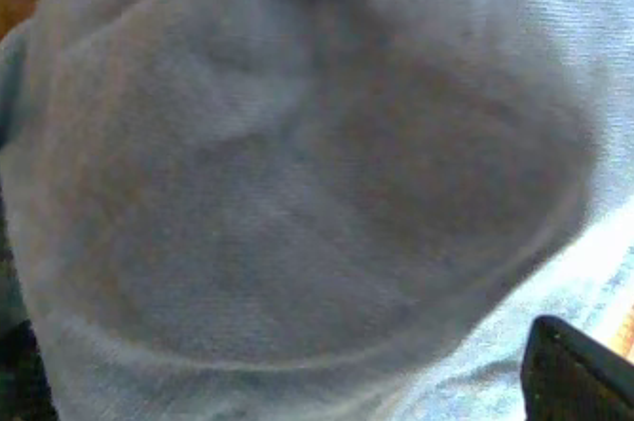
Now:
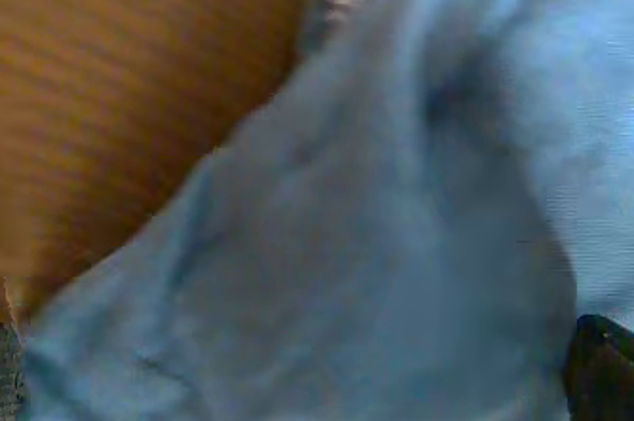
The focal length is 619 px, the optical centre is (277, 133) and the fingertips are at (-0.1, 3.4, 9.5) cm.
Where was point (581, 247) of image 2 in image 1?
[480, 137]
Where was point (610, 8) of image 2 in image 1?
out of view
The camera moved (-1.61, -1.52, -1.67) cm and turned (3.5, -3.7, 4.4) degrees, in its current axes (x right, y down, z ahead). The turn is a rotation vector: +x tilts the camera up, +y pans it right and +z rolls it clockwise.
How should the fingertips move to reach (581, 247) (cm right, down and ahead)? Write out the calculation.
Match in image 1: (480, 137)
Lens distortion: small
With the camera's turn undone = (480, 137) rotated by (-3.5, 3.7, -4.4) degrees = (527, 158)
Disparity in y = 158 − 247 = -89 px
Pixels from centre = 158 − 133 = 25 px
Depth = (focal length × move down − pixels from centre × move ahead) / disparity = (619 × (-1.52) − 25 × (-1.67)) / (-89) = (-940.88 − (-41.75)) / (-89) = -899.13 / (-89) = 10.1 cm
Right of the camera = (x − centre x) × depth / focal length = (581 − 277) × 10.1 / 619 = 5.0 cm
Down from the camera = (y − centre y) × depth / focal length = (247 − 133) × 10.1 / 619 = 1.9 cm
Offset = (right, down, depth) − fingertips = (5.0, 1.9, 10.1) − (-0.1, 3.4, 9.5) = (5.1, -1.5, 0.6) cm
Between the fingers? no
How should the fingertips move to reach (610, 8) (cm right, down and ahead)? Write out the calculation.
Match in image 1: out of view, so can't triangulate
Depth by eye ≈ 9.8 cm
Right of the camera = (x − centre x) × depth / focal length = (610 − 277) × 9.8 / 619 = 5.3 cm
Down from the camera = (y − centre y) × depth / focal length = (8 − 133) × 9.8 / 619 = -2.0 cm
Offset = (right, down, depth) − fingertips = (5.3, -2.0, 9.8) − (-0.1, 3.4, 9.5) = (5.4, -5.4, 0.3) cm
Between the fingers? no
